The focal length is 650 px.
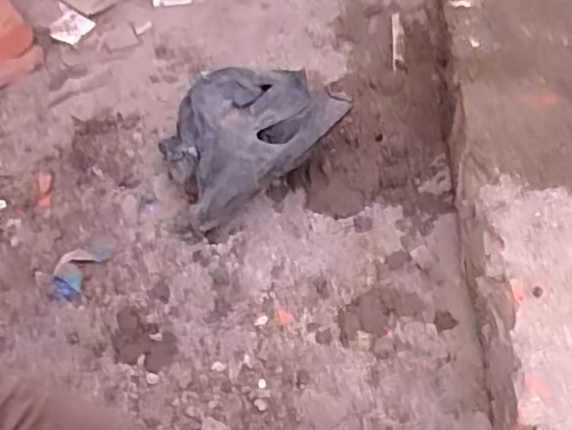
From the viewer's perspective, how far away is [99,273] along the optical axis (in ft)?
2.32

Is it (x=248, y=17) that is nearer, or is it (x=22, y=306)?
(x=22, y=306)

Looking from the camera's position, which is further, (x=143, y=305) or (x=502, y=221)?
(x=143, y=305)

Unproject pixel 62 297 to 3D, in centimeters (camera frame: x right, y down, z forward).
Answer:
(-23.7, 8.7, 69.1)

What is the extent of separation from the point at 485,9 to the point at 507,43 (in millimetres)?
60

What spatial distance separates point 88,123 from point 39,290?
0.23 meters

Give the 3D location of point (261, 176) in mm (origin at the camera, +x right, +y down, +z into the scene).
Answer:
(-24, -38, 645)

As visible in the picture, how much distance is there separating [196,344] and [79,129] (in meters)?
0.34

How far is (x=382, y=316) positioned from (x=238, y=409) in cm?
16.1

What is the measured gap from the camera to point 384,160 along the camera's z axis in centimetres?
74.0

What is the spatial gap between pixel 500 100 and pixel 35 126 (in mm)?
584

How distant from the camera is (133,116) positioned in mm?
804

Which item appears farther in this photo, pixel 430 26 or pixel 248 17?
pixel 248 17

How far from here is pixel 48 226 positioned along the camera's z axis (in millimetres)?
748

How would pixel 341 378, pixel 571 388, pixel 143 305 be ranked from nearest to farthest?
1. pixel 571 388
2. pixel 341 378
3. pixel 143 305

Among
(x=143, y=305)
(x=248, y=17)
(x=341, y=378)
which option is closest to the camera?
(x=341, y=378)

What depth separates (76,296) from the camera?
2.269ft

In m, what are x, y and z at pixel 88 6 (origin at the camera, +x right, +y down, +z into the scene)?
(-0.295, -0.312, 0.979)

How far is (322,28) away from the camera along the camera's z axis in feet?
2.88

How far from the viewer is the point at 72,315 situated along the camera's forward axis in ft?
2.25

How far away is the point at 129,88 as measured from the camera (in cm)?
84.1

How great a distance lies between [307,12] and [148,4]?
254mm

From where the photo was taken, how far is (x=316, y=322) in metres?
0.64
